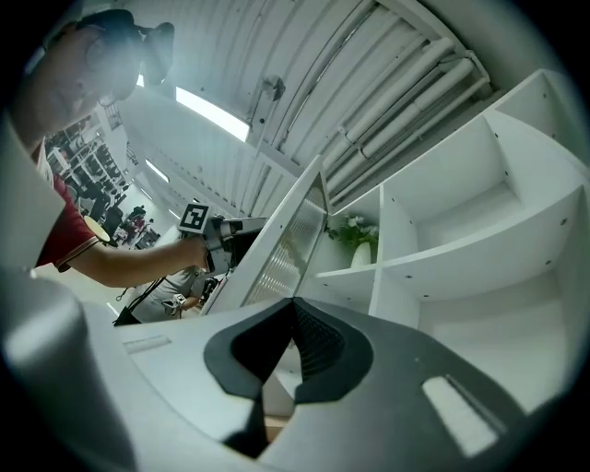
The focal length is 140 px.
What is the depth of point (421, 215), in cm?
41.9
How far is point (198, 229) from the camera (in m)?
0.232
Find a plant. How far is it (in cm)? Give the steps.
Pixel: (353, 233)
Opposite edges: (352, 245), (354, 216)
Size in pixels = √((354 - 352)² + (245 - 216)²) = 29 px
True size ≈ 12.0 cm
Distance = focal length × true size / size in pixels = 140 × 12.0 / 29 = 57.9 cm
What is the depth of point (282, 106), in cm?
109.6
